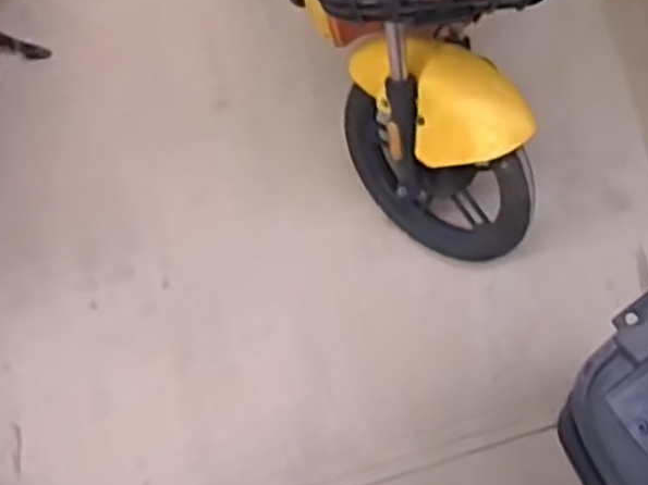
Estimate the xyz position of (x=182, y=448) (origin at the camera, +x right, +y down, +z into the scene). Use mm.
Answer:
(-237, 366, 1533)

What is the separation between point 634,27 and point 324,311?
822 mm

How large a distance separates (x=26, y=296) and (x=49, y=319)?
0.08 m

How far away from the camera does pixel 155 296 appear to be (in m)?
1.70

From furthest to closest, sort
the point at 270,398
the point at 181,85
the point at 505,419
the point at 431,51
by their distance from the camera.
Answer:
the point at 181,85 → the point at 270,398 → the point at 505,419 → the point at 431,51

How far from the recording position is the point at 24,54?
196.9 cm

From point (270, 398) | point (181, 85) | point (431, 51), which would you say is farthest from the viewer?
point (181, 85)

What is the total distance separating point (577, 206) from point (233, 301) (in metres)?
0.69

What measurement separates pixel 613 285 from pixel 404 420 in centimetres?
43.3

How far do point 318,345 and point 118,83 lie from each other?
0.78 metres

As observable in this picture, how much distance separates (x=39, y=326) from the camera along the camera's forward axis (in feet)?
5.70

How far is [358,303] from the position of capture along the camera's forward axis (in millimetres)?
1529

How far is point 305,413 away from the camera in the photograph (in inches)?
58.58

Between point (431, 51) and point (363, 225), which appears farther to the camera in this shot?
point (363, 225)

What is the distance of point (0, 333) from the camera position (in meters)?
1.75

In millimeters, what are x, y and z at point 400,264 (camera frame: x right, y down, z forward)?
(149, 42, 1521)

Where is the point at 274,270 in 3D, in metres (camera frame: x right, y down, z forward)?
(-0.085, 0.054, 1.652)

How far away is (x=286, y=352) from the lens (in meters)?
1.55

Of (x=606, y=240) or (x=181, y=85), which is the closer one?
(x=606, y=240)

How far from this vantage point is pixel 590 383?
62.2cm

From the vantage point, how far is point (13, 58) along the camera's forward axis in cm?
196.9

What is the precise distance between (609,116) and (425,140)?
451 mm

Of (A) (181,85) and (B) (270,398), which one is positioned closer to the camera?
(B) (270,398)
